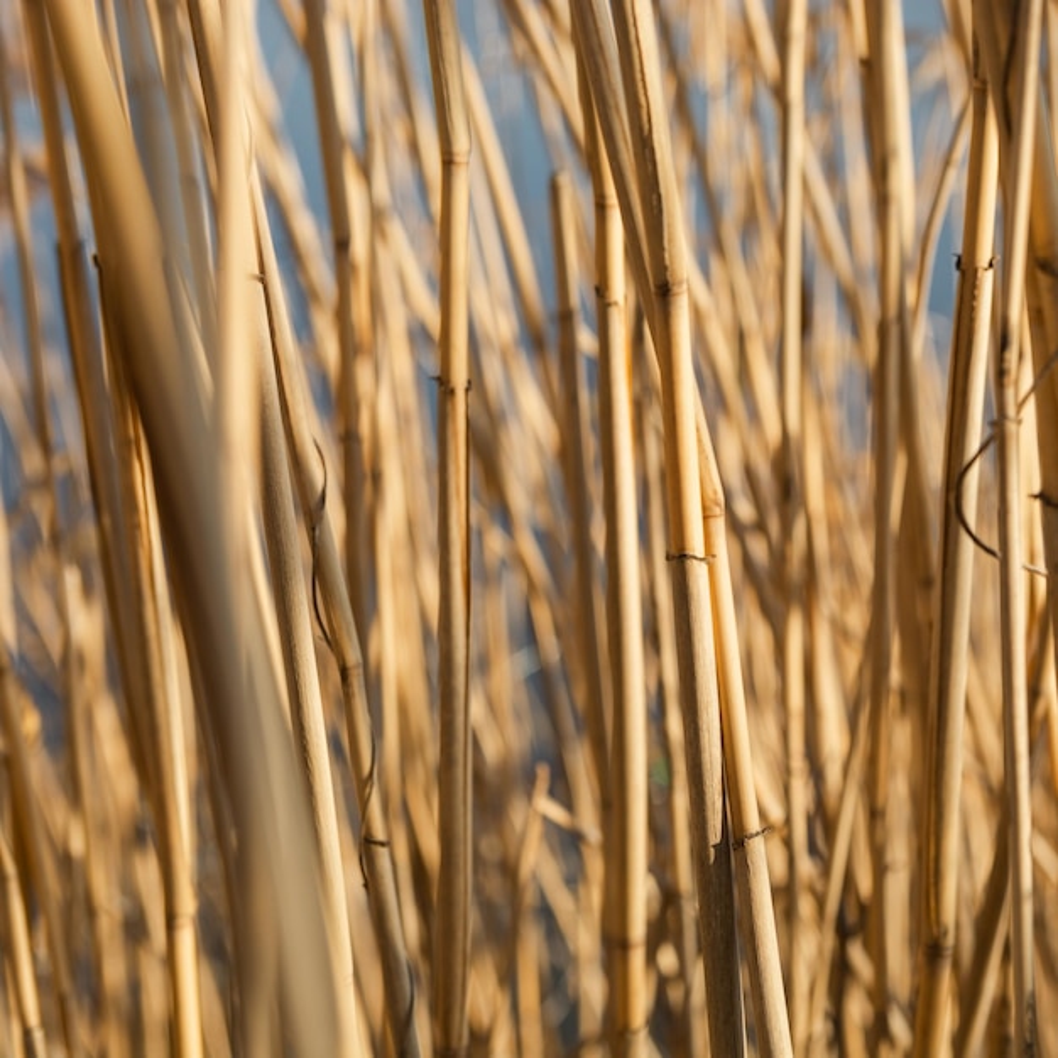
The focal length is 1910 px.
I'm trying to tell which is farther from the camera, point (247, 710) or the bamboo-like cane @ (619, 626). bamboo-like cane @ (619, 626)
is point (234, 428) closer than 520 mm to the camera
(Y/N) Y
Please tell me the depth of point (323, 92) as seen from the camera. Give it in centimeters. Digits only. 48.9
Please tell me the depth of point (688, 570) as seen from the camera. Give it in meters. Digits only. 0.359
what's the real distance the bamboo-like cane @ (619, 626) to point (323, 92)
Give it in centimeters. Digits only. 15.8
